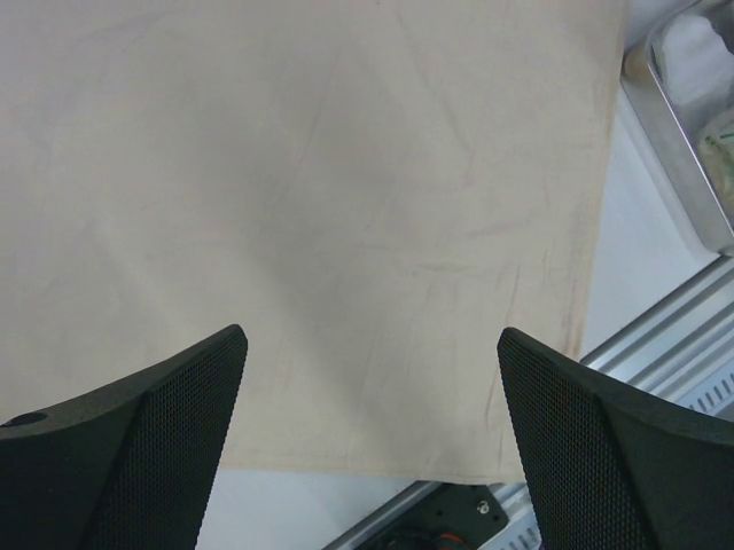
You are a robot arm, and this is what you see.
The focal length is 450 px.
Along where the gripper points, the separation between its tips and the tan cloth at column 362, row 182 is 8.9in.
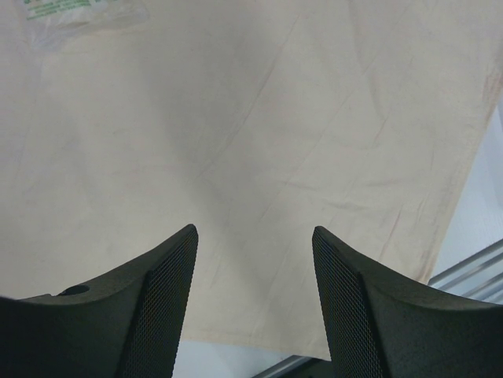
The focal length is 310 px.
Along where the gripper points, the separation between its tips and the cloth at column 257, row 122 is 6.8in.
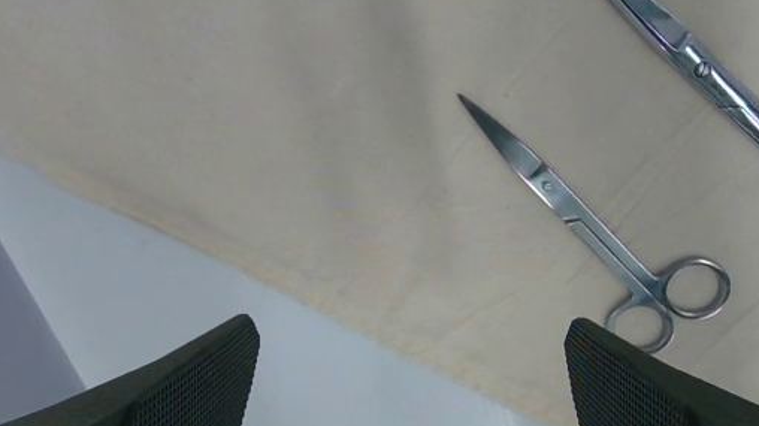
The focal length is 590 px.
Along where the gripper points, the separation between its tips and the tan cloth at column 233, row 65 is 4.5in.
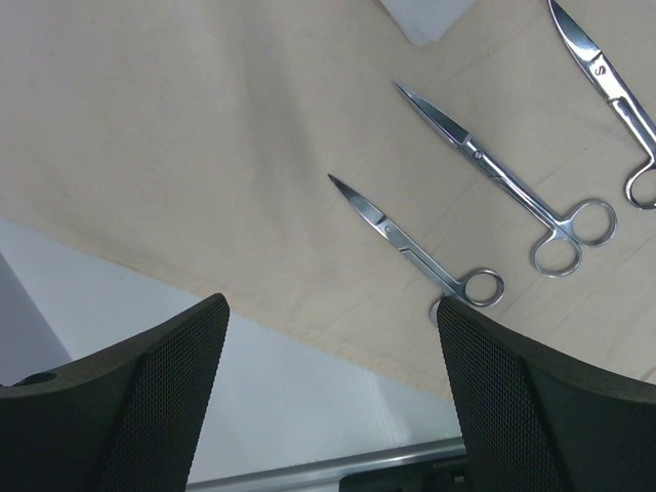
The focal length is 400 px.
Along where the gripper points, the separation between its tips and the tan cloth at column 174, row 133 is 4.4in.
